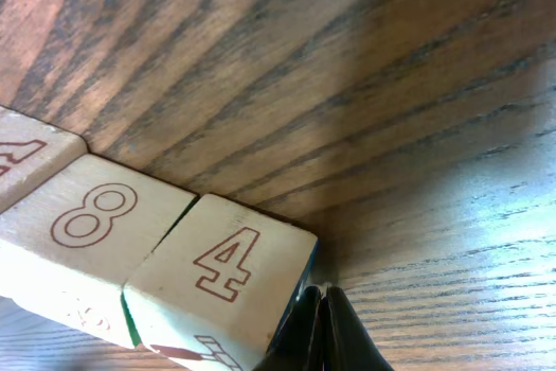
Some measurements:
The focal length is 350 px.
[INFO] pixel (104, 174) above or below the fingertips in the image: Above.
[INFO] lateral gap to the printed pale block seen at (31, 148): Left by 2.7 in.
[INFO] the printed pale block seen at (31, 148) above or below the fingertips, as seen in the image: Above.
